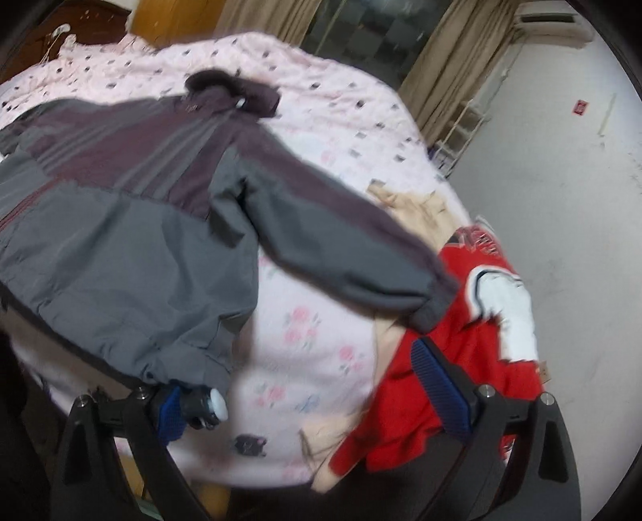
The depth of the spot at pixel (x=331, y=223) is 192 millimeters.
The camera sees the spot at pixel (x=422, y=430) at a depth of 153 millimeters.
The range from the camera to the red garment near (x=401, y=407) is 157 millimeters.
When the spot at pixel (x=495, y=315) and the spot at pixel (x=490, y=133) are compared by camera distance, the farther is the spot at pixel (x=490, y=133).
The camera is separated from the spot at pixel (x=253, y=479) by 151 millimeters.
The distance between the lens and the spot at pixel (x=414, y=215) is 313 millimeters.
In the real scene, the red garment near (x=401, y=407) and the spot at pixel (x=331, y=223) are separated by 153 millimeters, point to point.
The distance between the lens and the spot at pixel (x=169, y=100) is 285 millimeters.
